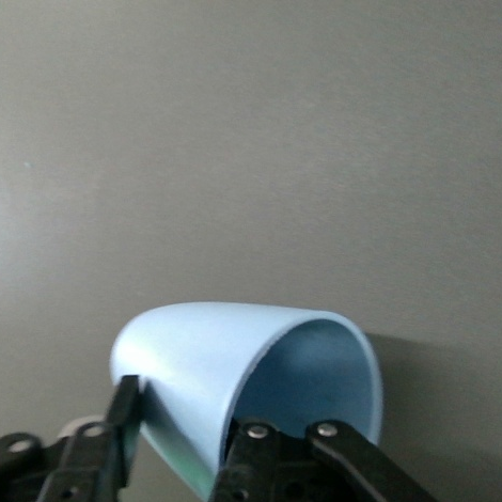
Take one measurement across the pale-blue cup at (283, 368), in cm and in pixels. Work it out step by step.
Actual span: about 9.0 cm
Edges: (143, 417), (367, 340)
Apparent span = sqrt((367 - 143)^2 + (417 - 340)^2) = 237 px
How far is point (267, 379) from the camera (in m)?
0.19
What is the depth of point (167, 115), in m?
0.26
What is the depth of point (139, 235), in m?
0.27
